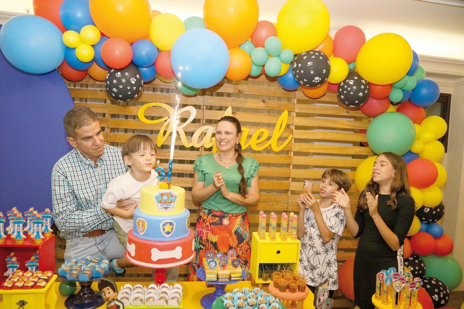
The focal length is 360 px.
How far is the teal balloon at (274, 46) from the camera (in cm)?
347.7
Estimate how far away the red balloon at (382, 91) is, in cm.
382.8
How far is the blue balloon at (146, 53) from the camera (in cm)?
339.6
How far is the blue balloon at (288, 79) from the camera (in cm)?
384.6
